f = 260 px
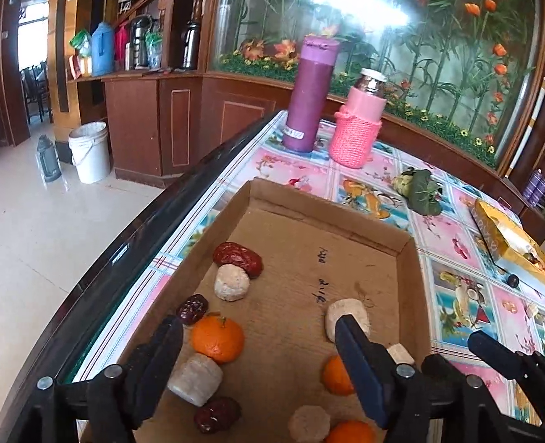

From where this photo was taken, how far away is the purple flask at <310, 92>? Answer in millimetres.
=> 402
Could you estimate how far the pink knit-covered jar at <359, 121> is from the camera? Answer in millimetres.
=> 402
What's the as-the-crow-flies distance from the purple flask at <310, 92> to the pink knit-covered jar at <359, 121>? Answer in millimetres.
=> 96
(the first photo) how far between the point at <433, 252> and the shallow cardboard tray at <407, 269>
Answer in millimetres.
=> 105
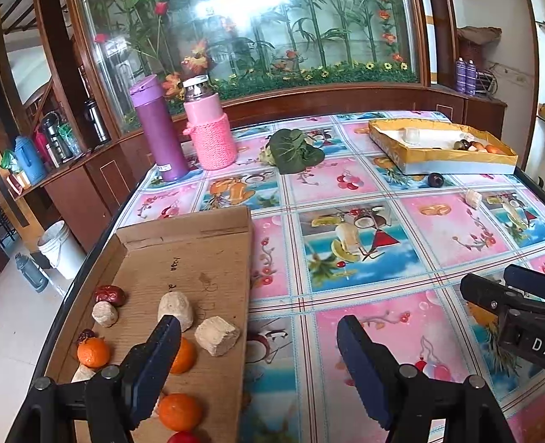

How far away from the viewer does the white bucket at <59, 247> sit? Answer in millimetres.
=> 1343
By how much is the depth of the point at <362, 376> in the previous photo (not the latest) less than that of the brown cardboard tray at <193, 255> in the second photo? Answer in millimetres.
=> 226
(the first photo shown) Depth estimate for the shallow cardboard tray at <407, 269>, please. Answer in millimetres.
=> 254
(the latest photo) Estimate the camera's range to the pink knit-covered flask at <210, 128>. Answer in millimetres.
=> 442
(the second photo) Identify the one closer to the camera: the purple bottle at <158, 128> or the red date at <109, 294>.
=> red date
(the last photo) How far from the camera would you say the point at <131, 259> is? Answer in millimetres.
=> 319
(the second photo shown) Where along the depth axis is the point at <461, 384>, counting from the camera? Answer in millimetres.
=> 59
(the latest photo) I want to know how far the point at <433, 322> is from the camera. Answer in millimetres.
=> 185
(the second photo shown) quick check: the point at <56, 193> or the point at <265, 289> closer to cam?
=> point at <265, 289>
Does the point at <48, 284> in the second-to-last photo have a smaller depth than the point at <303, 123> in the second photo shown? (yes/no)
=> no
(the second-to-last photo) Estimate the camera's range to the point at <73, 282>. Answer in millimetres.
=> 909
